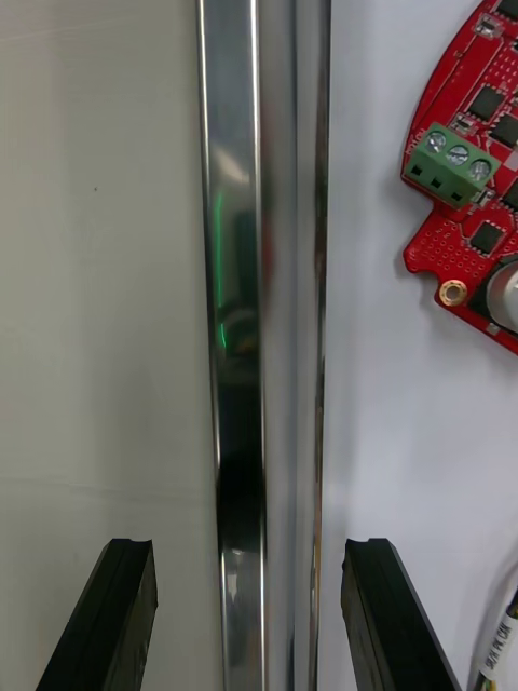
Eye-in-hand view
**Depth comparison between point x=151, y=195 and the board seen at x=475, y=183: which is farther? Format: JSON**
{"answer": "point x=151, y=195"}

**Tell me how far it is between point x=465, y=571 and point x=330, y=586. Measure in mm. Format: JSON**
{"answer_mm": 40}

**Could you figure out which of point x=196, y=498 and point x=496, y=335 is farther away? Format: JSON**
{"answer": "point x=196, y=498"}

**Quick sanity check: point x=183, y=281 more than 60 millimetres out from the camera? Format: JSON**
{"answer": true}

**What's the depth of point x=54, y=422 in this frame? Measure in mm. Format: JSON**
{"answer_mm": 134}

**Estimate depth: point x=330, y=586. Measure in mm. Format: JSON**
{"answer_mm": 131}

